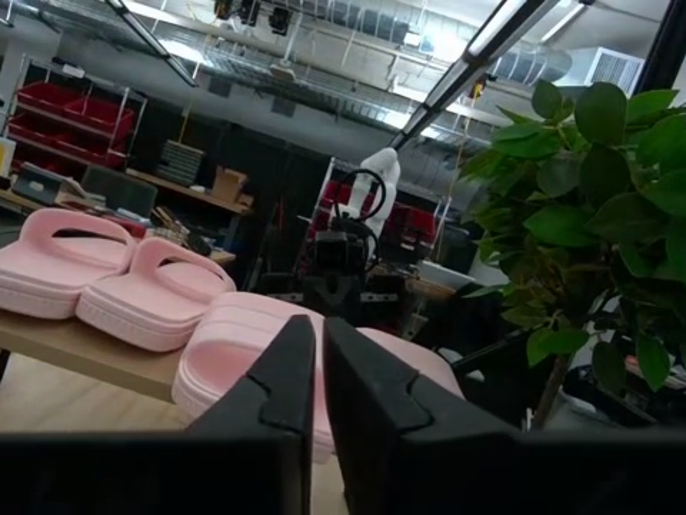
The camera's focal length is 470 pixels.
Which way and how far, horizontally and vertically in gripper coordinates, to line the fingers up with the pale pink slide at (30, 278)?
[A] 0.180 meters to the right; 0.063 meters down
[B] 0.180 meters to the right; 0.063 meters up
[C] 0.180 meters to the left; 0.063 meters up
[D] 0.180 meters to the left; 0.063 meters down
[D]
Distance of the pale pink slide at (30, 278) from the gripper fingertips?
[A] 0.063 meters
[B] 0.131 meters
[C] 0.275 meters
[C]
